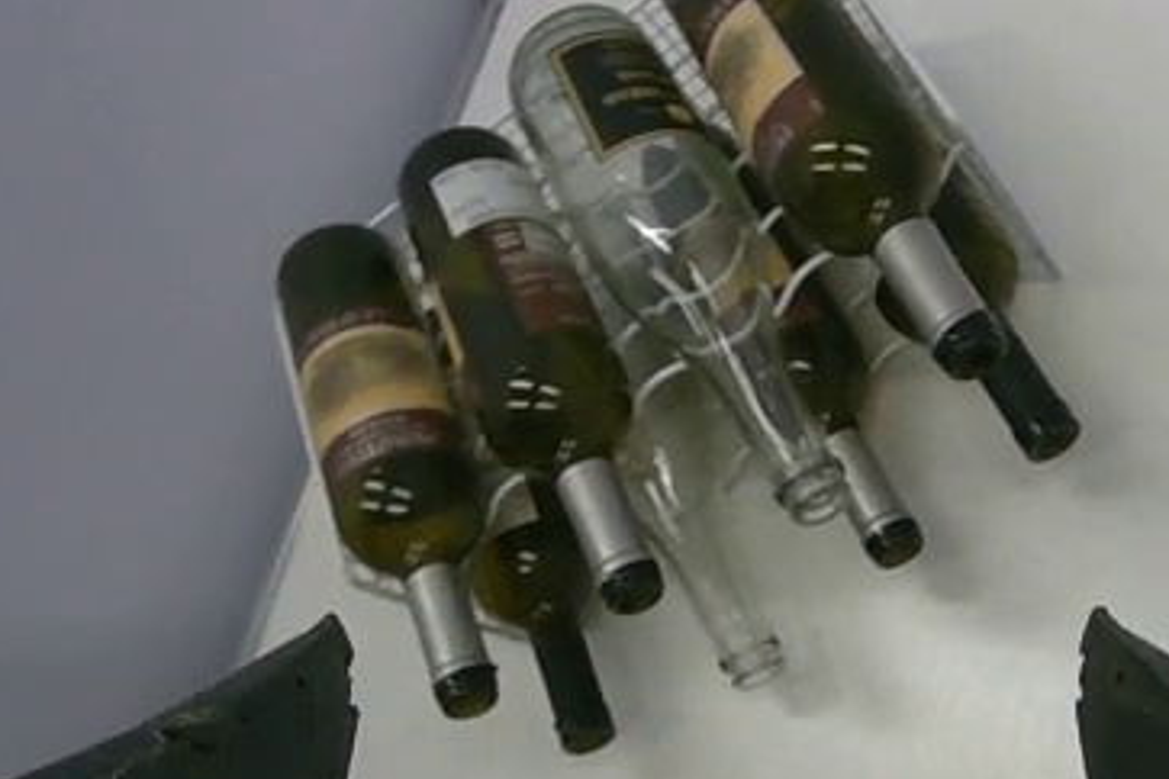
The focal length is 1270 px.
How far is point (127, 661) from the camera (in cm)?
84.5
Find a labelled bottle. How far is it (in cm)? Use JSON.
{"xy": [532, 581], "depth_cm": 67.9}
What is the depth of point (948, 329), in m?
0.502
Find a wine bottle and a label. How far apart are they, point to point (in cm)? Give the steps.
Wine bottle: at (845, 156), depth ≈ 53.3 cm
Label: at (623, 91), depth ≈ 60.1 cm
Offset in the image plane ≈ 11.3 cm
Depth offset = 60.1 - 53.3 = 6.8 cm
Distance = sqrt(offset in the image plane^2 + depth offset^2) = sqrt(11.3^2 + 6.8^2) = 13.2 cm
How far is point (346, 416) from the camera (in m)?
0.616
